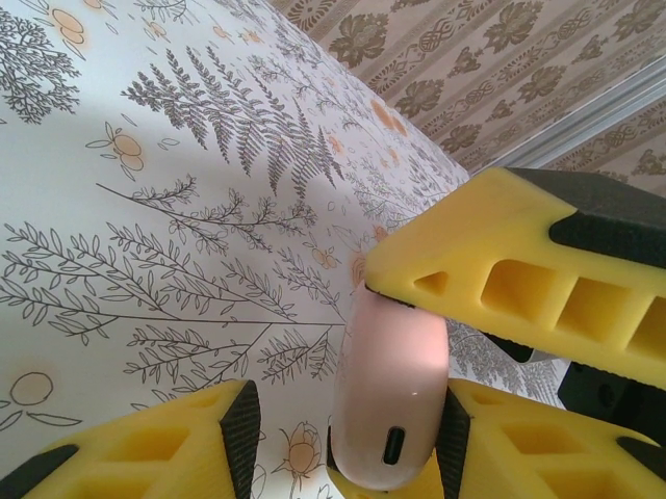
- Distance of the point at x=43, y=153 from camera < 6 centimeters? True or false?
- False.
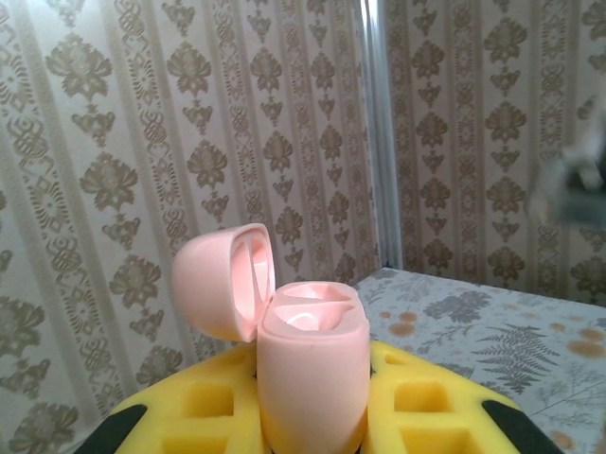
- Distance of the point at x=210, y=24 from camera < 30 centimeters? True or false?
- False.
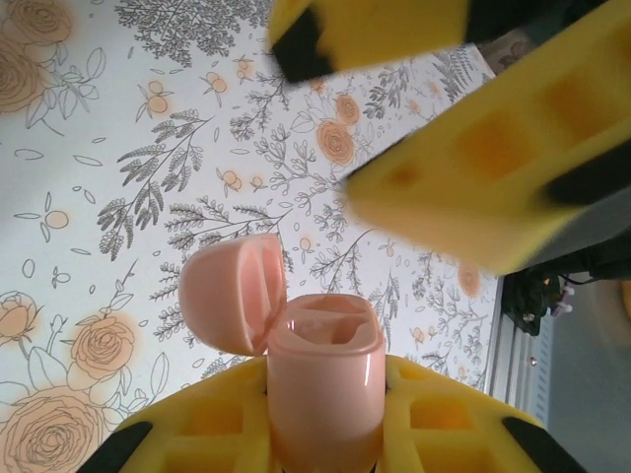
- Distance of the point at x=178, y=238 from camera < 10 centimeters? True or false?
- False.
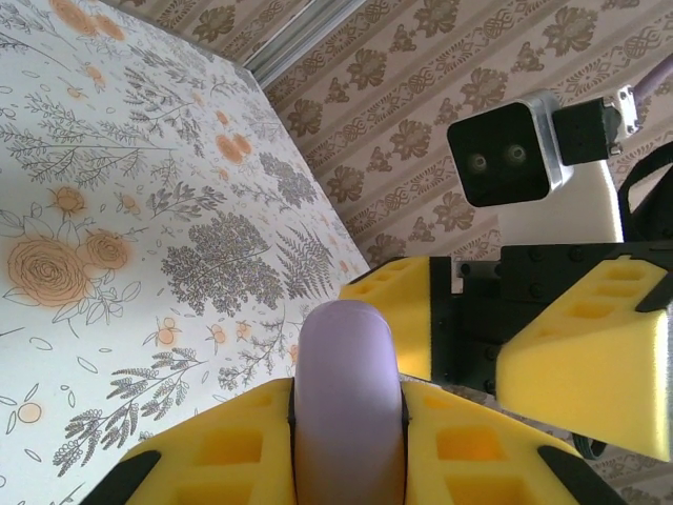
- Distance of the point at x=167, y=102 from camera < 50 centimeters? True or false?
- True.
